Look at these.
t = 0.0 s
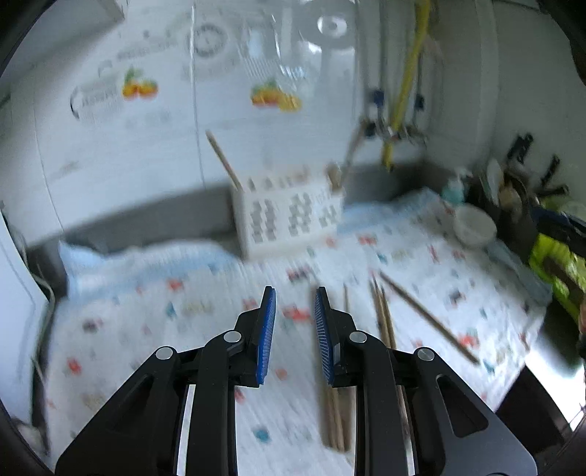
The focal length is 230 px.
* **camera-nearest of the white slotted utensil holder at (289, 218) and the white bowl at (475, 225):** the white slotted utensil holder
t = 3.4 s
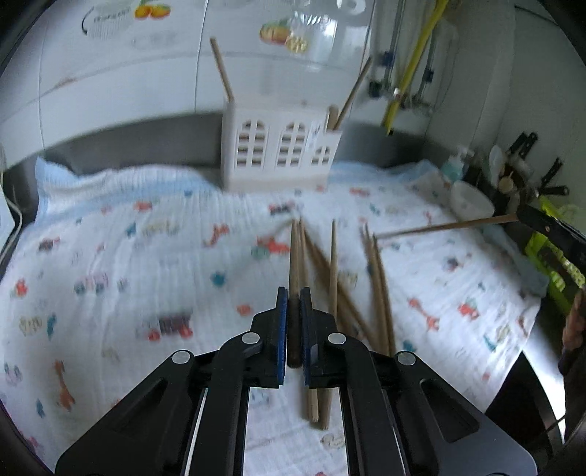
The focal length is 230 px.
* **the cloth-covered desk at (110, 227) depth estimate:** 0.234 metres
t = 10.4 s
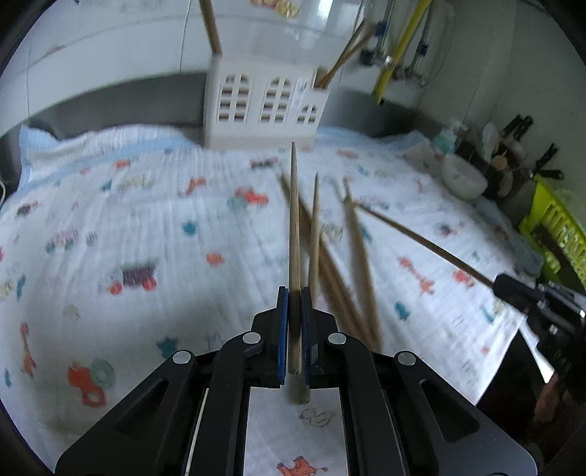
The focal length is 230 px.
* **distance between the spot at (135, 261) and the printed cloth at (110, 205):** 0.095 metres
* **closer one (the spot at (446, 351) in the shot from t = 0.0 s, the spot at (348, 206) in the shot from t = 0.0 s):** the spot at (446, 351) in the shot from t = 0.0 s
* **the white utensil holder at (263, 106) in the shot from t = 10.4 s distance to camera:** 0.280 metres
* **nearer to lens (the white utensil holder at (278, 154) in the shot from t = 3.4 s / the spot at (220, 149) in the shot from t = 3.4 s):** the white utensil holder at (278, 154) in the shot from t = 3.4 s
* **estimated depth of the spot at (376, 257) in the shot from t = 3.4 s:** 0.273 metres
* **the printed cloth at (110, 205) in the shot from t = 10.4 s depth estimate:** 0.184 metres
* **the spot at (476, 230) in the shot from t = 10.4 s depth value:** 0.319 metres
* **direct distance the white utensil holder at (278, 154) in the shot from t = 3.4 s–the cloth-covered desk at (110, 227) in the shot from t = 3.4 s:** 0.269 metres
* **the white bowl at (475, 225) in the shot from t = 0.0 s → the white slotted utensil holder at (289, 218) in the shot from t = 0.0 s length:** 0.482 metres
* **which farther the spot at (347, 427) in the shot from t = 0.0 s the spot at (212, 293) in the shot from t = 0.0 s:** the spot at (212, 293) in the shot from t = 0.0 s
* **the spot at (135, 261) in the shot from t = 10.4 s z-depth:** 0.151 metres
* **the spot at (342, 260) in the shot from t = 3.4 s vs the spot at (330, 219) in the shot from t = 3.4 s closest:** the spot at (342, 260) in the shot from t = 3.4 s
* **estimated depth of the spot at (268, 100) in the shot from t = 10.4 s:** 0.274 metres
